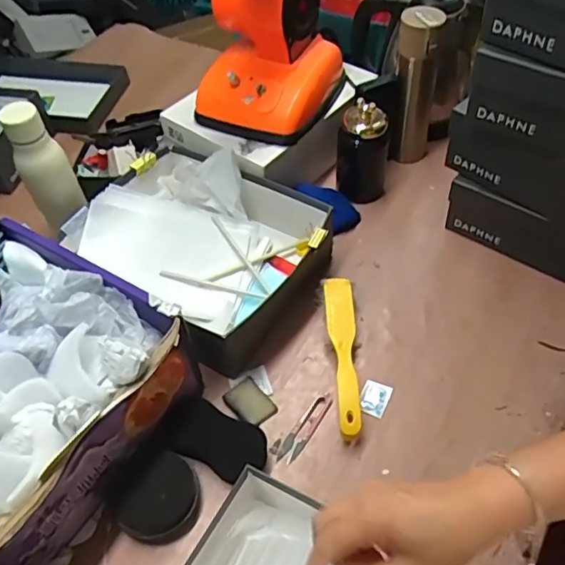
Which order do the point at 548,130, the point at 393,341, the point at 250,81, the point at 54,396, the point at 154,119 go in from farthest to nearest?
the point at 154,119 > the point at 250,81 > the point at 393,341 > the point at 548,130 > the point at 54,396

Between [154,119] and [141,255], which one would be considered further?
[154,119]

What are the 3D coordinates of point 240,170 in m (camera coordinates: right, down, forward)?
(-0.060, -0.162, 0.834)

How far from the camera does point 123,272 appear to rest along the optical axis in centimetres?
82.4

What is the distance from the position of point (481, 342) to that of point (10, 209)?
0.81 m

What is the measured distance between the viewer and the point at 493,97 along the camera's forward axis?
0.67 metres

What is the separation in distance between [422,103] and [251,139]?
0.942ft

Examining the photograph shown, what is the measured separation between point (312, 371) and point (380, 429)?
115 millimetres

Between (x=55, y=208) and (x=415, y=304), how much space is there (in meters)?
0.52

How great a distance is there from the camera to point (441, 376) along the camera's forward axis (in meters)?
0.71

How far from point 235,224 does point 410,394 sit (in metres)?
0.34

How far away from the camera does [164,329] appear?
656 millimetres

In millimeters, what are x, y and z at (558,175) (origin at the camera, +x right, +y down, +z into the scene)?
(336, -130, 686)

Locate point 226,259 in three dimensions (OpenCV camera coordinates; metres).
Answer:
(-0.080, -0.033, 0.826)

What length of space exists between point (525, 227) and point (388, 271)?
7.62 inches

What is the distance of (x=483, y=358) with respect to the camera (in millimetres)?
721

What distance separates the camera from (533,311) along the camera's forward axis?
29.99 inches

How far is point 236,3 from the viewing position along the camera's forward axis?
0.80 meters

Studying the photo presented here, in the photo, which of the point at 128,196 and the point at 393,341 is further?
the point at 128,196

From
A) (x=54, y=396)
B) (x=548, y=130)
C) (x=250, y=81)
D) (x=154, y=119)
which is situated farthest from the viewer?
(x=154, y=119)

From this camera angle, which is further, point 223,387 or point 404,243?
point 404,243

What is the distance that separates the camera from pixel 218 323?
2.515 feet

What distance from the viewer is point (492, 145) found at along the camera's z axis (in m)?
0.73
